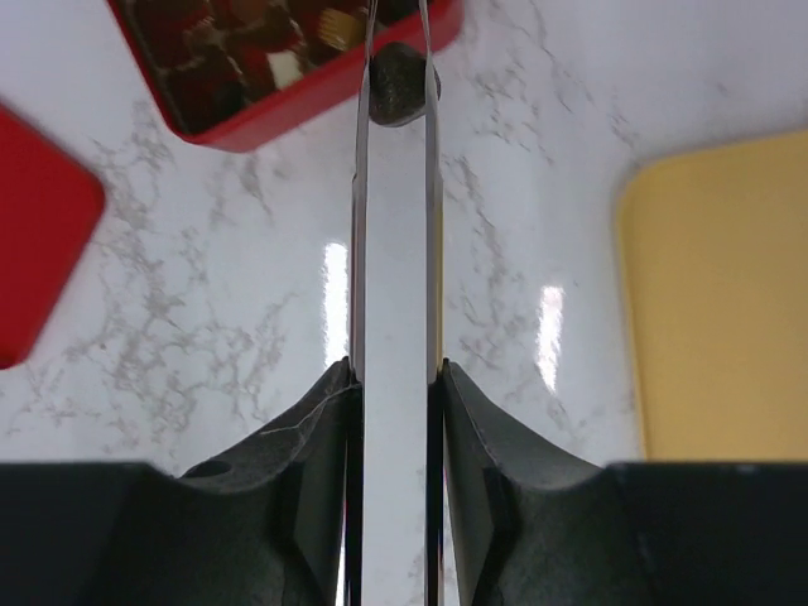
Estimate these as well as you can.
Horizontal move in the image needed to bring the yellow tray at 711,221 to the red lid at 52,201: left.
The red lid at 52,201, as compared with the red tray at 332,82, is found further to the left in the image.
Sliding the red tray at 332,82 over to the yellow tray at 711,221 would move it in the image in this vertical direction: down.
